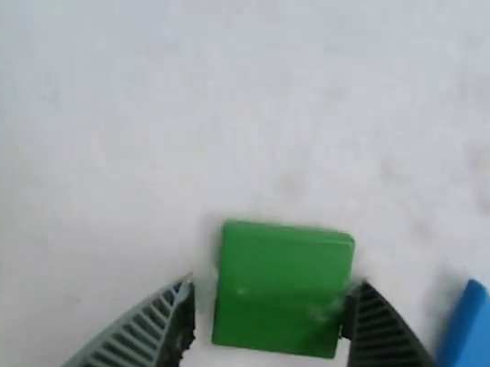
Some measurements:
<question>After a vertical flip (top swapped with bottom), which half of the image would the blue triangle be in, left or right? Answer in JSON.</question>
<answer>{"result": "right"}</answer>
<question>Which way, left or right in the camera view, would the blue triangle need to slide to close the horizontal gap with the green square? Answer in JSON.</question>
<answer>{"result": "left"}</answer>
<question>If the photo is trimmed a little at a time from the bottom, which of the blue triangle or the green square gets cut off first? Answer in JSON.</question>
<answer>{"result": "the blue triangle"}</answer>
